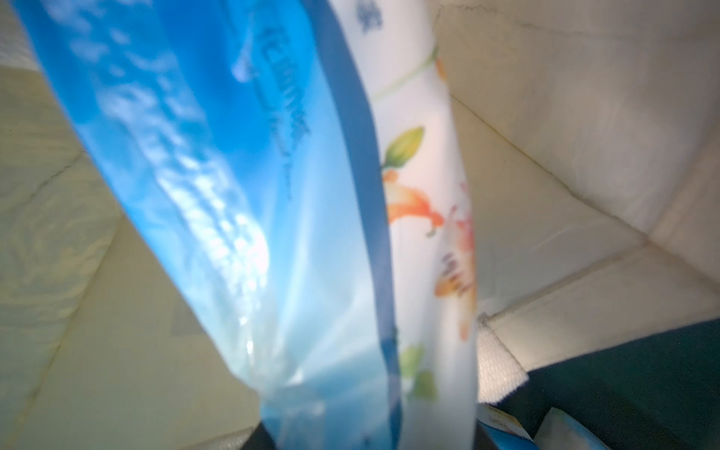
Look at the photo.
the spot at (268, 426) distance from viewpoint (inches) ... 2
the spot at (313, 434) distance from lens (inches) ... 2
